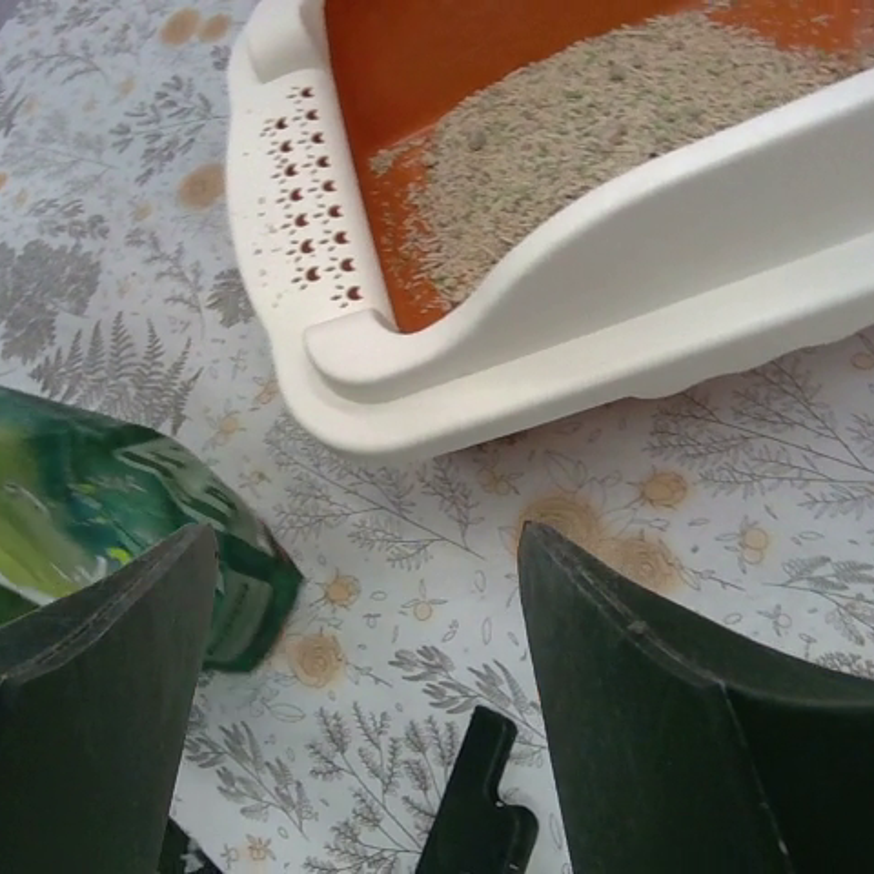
[request] Would taping a card over the right half of the image leave the litter box at (796, 228) mostly uncovered?
[reply] no
[request] To centre the litter box at (796, 228) in the photo, should the litter box at (796, 228) be slid right or left, as seen from the camera?
[reply] left
